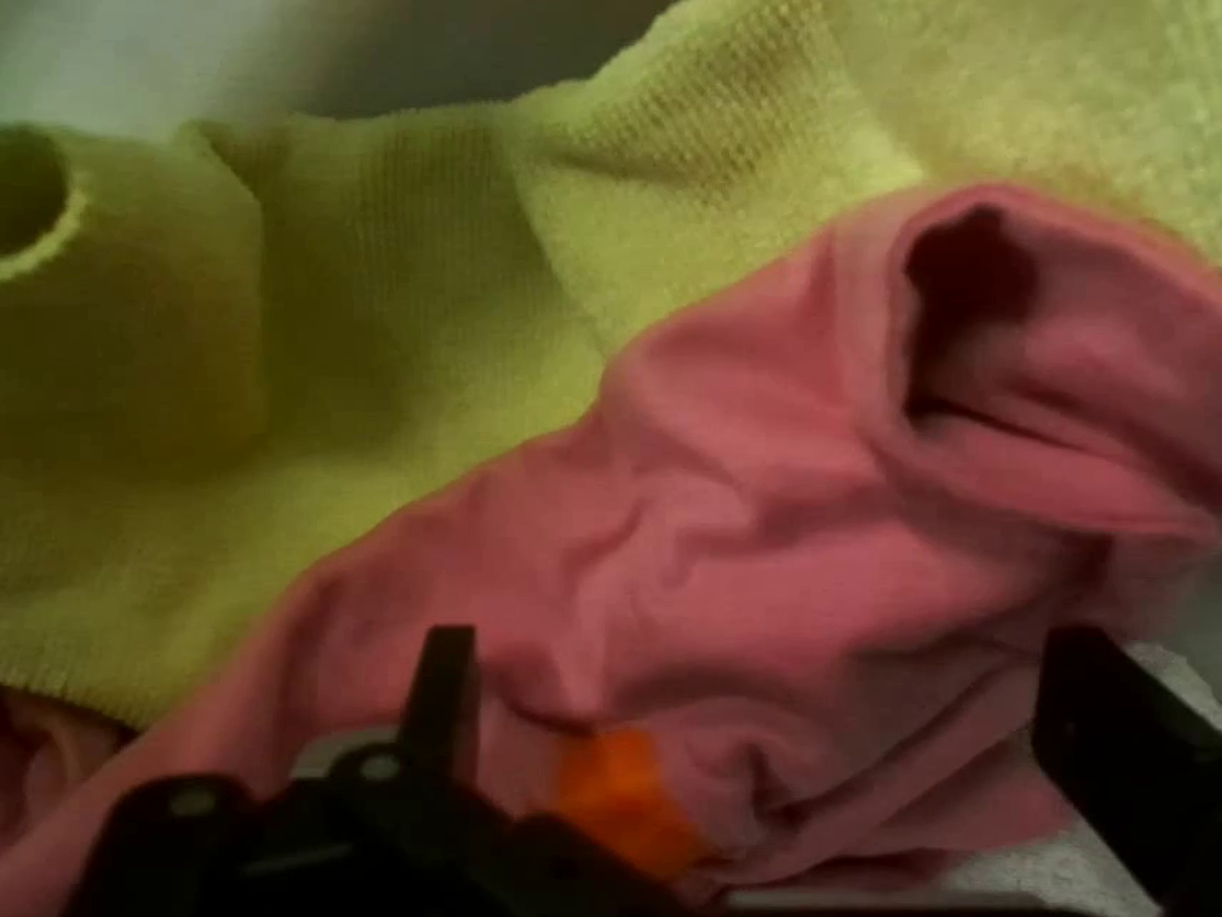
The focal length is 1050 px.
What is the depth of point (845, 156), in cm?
13.1
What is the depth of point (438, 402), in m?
0.19
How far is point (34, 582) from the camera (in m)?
0.15
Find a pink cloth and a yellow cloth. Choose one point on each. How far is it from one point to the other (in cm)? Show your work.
Pink cloth: at (911, 459), depth ≈ 11.4 cm
Yellow cloth: at (270, 319), depth ≈ 18.1 cm
Offset across the image ≈ 9.3 cm
Depth offset = 18.1 − 11.4 = 6.7 cm
Distance = √(offset across the image² + depth offset²) = √(9.3² + 6.7²) = 11.5 cm
